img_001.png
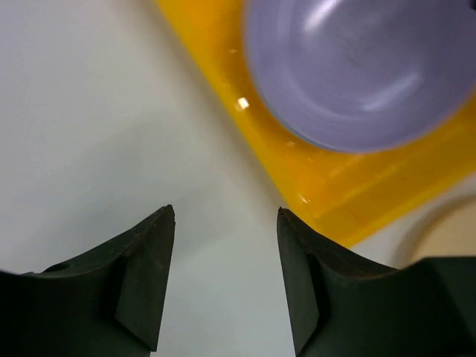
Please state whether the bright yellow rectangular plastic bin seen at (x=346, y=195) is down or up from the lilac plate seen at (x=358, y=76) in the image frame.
down

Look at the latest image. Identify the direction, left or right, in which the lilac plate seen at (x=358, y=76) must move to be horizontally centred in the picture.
left

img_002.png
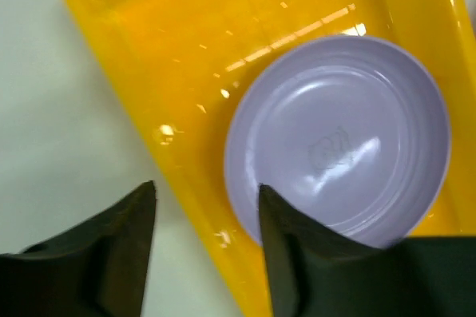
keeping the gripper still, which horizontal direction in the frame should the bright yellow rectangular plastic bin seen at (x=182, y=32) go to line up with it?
right

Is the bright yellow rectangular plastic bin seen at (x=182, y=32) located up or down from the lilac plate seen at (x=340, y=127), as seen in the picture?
up

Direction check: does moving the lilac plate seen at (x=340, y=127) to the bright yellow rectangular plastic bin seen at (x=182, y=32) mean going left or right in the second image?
left

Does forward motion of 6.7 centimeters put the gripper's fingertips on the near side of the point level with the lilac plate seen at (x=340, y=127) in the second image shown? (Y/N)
Y

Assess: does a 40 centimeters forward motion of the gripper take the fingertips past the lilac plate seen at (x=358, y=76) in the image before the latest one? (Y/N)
Y

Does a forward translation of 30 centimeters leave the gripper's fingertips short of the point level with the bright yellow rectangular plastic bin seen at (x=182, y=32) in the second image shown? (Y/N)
N

